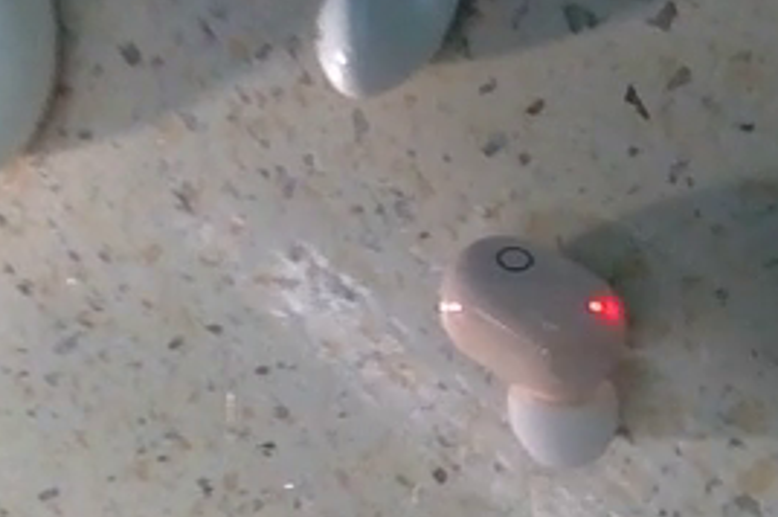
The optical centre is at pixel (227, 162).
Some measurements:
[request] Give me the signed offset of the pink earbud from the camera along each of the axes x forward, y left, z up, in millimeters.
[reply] [124, -34, -18]
